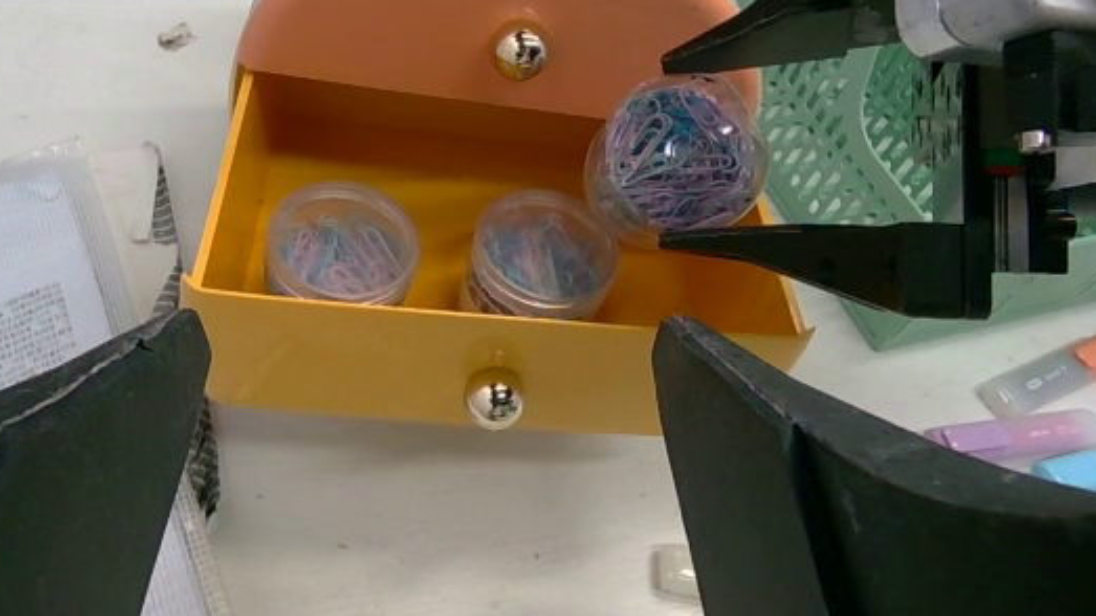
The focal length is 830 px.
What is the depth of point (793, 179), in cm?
55.8
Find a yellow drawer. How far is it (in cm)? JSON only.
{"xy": [445, 158], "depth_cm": 42.1}
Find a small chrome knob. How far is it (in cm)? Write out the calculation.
Pixel: (520, 53)
Endpoints: (520, 28), (520, 80)
Size in pixels = 80 - 28 = 52 px
Physical size ≈ 1.9 cm
Distance from the camera = focal length × physical size / size in pixels = 830 × 1.9 / 52 = 30.3 cm
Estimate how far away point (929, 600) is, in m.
0.063
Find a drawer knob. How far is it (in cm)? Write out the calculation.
Pixel: (493, 390)
Endpoints: (494, 369), (494, 428)
Size in pixels = 428 - 369 = 59 px
Physical size ≈ 2.1 cm
Distance from the camera = focal length × physical size / size in pixels = 830 × 2.1 / 59 = 29.5 cm
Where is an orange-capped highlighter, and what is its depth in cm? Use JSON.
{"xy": [1073, 367], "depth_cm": 51.5}
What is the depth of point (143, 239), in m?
0.475
